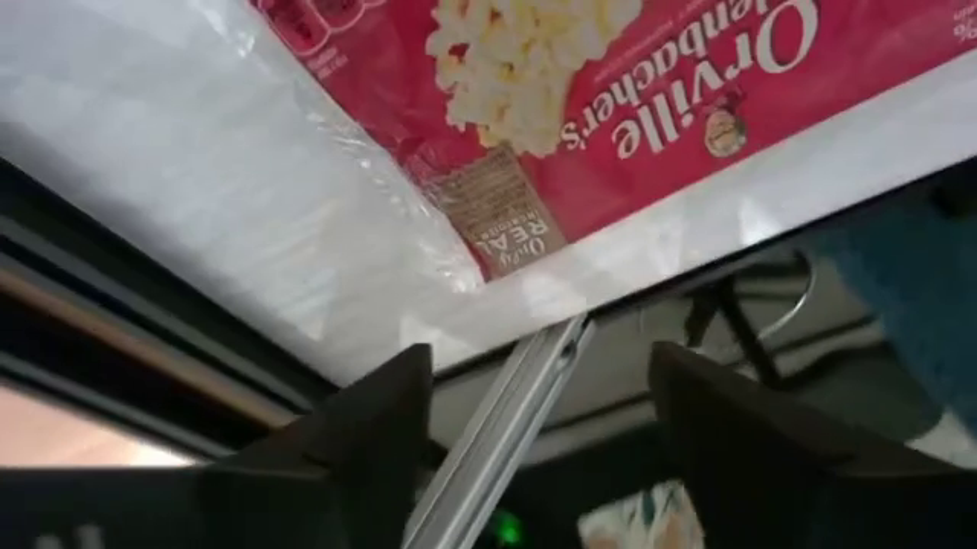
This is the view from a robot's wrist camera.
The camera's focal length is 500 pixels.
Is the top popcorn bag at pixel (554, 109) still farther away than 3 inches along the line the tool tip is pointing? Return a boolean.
false
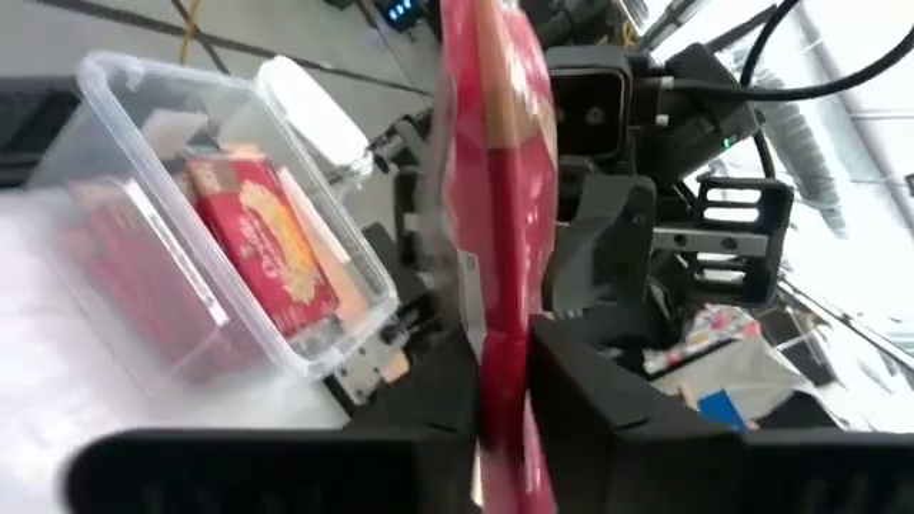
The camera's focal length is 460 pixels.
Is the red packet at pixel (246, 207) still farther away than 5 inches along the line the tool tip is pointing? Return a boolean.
true
